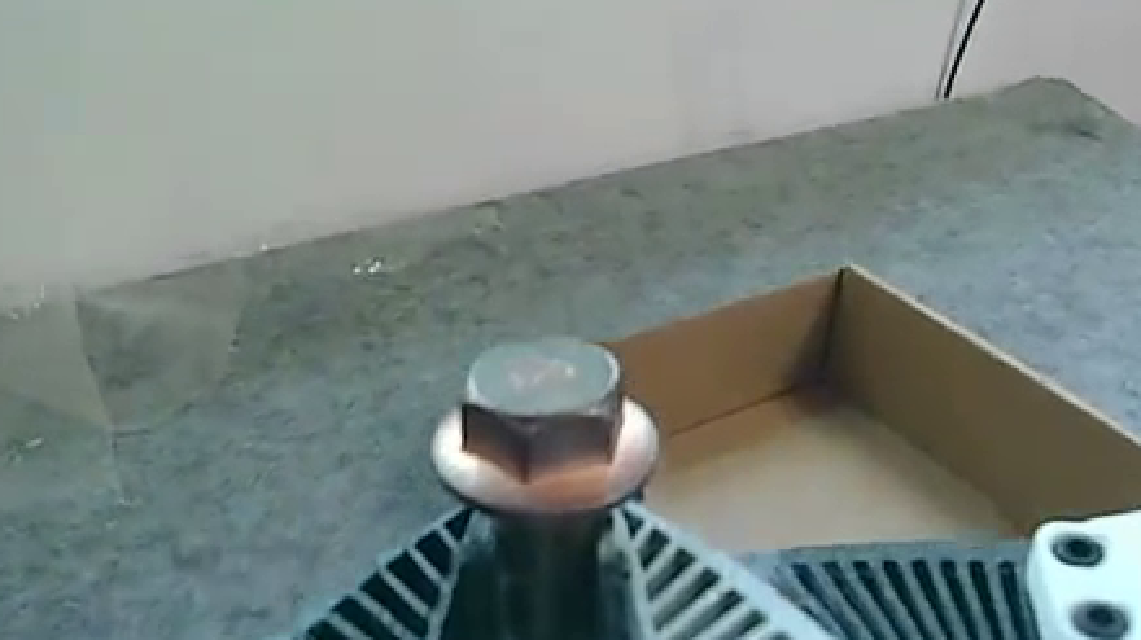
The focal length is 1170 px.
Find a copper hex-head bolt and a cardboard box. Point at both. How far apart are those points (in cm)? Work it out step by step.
Copper hex-head bolt: pixel (545, 439), depth ≈ 11.4 cm
Cardboard box: pixel (828, 413), depth ≈ 43.6 cm
Difference in the image plane ≈ 9.7 cm
Depth difference = 43.6 - 11.4 = 32.2 cm
Straight-line distance = sqrt(difference in the image plane^2 + depth difference^2) = sqrt(9.7^2 + 32.2^2) = 33.6 cm
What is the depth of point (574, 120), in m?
0.589
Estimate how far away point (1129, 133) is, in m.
0.708
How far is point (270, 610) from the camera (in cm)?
34.5
